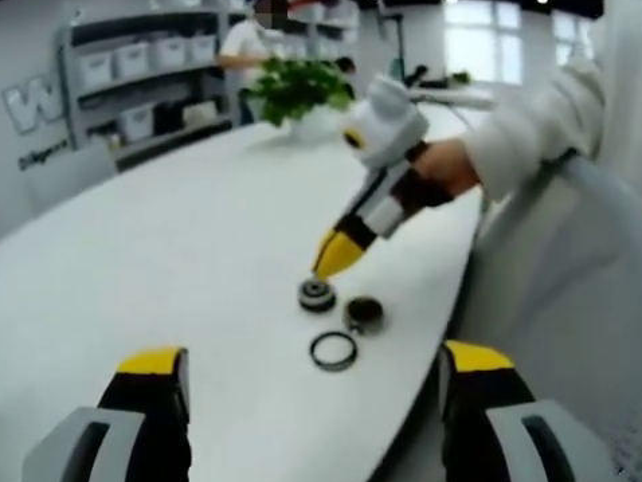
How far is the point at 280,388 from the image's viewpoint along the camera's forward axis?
233 millimetres

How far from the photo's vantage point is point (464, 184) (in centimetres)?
26.2

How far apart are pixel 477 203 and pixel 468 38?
494.2 cm

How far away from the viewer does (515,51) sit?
10.116 ft

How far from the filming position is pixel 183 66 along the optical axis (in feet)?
5.818

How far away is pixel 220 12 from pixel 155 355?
2800 mm

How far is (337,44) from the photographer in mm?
3506

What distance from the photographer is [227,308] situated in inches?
12.70

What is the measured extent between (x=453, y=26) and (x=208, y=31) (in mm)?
4000

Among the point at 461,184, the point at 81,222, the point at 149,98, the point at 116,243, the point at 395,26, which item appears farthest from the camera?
the point at 395,26

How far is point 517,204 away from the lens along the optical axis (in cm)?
30.3

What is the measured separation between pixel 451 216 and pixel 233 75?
7.955 feet

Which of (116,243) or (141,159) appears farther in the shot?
(141,159)

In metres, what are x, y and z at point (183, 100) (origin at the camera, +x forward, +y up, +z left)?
(2.462, 1.451, 1.431)

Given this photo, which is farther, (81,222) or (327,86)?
(327,86)

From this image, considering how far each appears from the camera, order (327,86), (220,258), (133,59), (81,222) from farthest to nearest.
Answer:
(133,59) → (327,86) → (81,222) → (220,258)

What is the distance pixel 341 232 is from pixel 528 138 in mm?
225

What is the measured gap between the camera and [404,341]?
10.48 inches

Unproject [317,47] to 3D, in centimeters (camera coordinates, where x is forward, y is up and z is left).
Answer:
(316.7, 255.4, 1.6)

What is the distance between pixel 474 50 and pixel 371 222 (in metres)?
5.174

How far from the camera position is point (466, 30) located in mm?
3371

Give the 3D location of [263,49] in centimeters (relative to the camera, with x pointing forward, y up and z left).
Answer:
(153.5, 124.9, 36.3)

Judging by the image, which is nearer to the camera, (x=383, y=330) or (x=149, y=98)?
(x=383, y=330)
